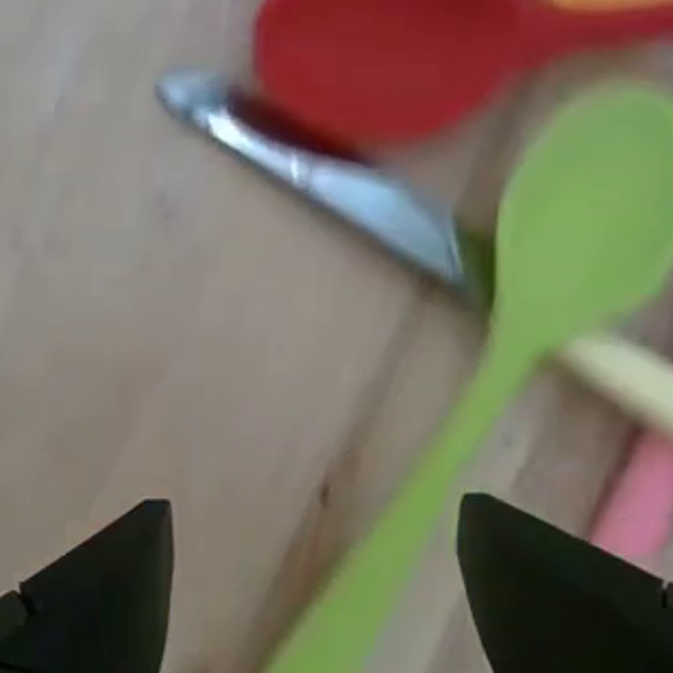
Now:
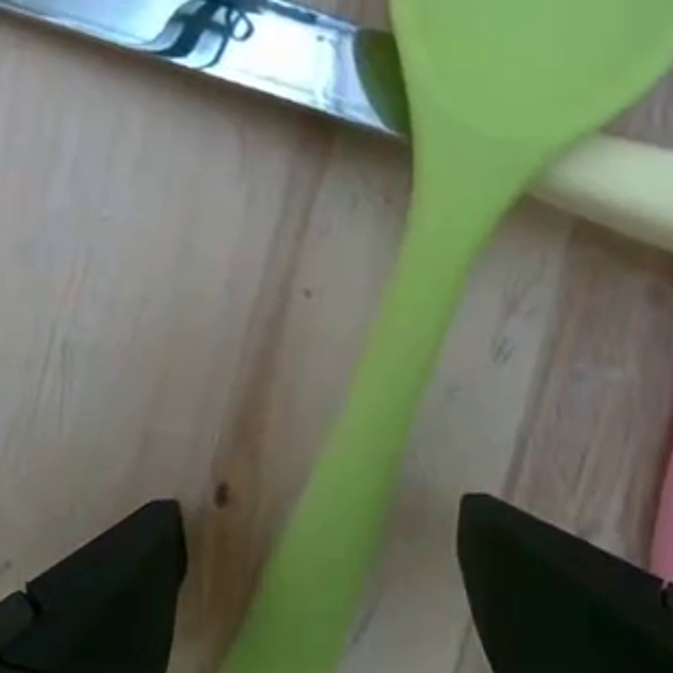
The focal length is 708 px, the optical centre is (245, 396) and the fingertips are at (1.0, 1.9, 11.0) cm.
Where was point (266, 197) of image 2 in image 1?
[389, 320]
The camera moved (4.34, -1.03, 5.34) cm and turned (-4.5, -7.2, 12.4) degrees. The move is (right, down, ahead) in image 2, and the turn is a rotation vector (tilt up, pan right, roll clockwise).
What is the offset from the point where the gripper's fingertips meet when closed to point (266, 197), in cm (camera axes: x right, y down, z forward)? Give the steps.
Match in image 1: (389, 320)
Lens distortion: small
With the camera's turn undone = (389, 320) rotated by (4.5, 7.2, -12.4) degrees = (459, 219)
Parallax in x = 459 - 266 = 193 px
Pixels from centre = 459 - 245 = 214 px
Depth = (focal length * move right - pixels from centre * move ahead) / parallax = (708 * 4.34 - 214 * 5.34) / 193 = (3072.72 - 1142.76) / 193 = 1929.96 / 193 = 10.0 cm
Right of the camera = (x - centre x) * depth / focal length = (266 - 245) * 10.0 / 708 = 0.3 cm
Down from the camera = (y - centre y) * depth / focal length = (197 - 396) * 10.0 / 708 = -2.8 cm
Offset = (right, down, depth) - fingertips = (0.3, -2.8, 10.0) - (1.0, 1.9, 11.0) = (-0.7, -4.7, -1.0) cm
Between the fingers? no
